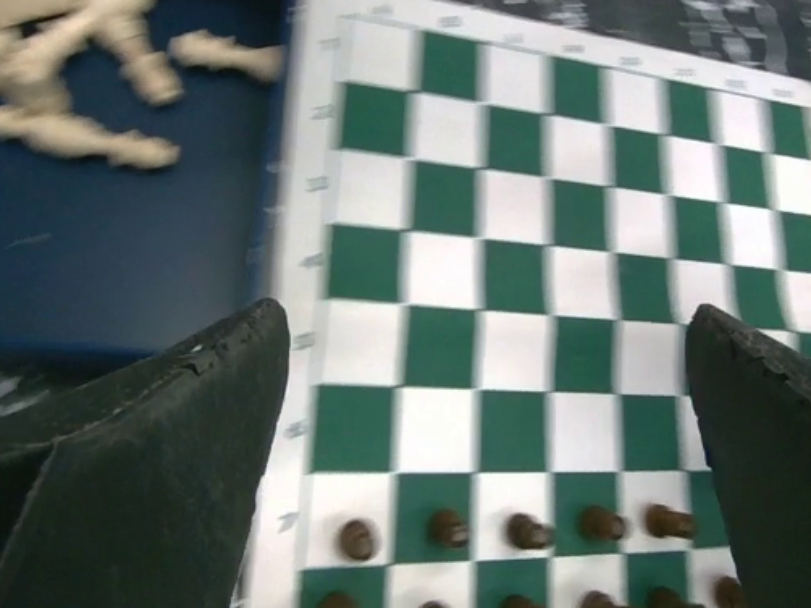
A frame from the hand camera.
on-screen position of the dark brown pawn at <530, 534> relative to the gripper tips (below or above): below
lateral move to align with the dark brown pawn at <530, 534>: right by 17mm
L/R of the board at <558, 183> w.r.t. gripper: right
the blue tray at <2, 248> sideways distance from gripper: left by 194mm
